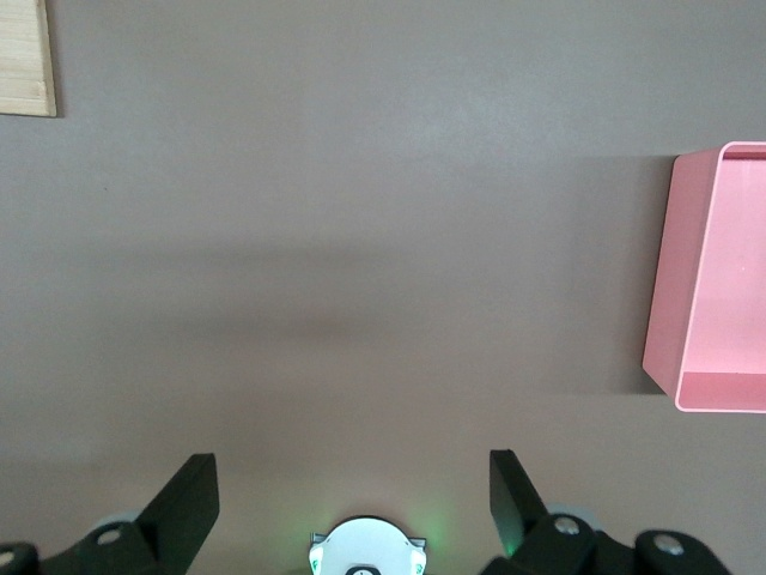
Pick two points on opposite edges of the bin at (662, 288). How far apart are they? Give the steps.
Physical size ≈ 31.3 cm
Edge pixels: (704, 151), (704, 411)
Size in the image = 411 - 151 = 260 px
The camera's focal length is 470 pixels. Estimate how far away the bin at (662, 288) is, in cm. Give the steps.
Depth = focal length × physical size / size in the image = 470 × 31.3 / 260 = 56.6 cm
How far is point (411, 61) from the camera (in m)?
0.574
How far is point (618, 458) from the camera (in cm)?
69.7
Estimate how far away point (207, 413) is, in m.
0.699
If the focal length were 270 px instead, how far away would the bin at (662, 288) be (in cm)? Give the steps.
Depth = focal length × physical size / size in the image = 270 × 31.3 / 260 = 32.5 cm
